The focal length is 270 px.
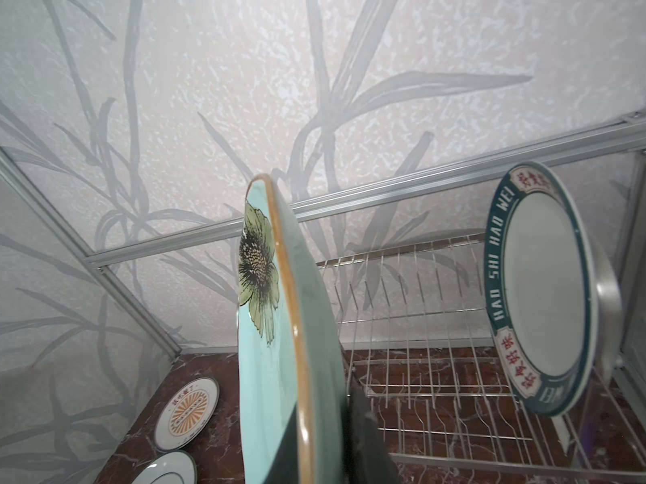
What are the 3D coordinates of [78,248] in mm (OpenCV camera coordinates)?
(-682, 17, 775)

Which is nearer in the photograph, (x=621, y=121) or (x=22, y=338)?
(x=621, y=121)

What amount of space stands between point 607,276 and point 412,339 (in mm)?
522

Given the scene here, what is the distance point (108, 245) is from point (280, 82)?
67.2 centimetres

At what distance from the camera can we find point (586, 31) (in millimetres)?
320

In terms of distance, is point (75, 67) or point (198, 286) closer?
point (75, 67)

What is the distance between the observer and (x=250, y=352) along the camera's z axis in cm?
19.9

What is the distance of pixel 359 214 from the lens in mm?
534

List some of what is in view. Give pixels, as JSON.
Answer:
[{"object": "teal plate", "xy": [546, 289]}]

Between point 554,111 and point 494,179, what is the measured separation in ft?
0.35

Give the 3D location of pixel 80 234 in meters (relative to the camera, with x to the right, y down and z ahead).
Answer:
(-0.672, -0.020, 0.770)

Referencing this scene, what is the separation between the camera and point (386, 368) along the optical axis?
2.057 feet

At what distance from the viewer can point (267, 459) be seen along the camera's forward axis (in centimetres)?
17.9

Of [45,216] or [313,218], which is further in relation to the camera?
[45,216]

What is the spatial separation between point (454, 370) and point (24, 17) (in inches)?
39.38

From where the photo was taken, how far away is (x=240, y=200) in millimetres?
585

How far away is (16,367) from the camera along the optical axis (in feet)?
2.13

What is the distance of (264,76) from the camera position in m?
0.44
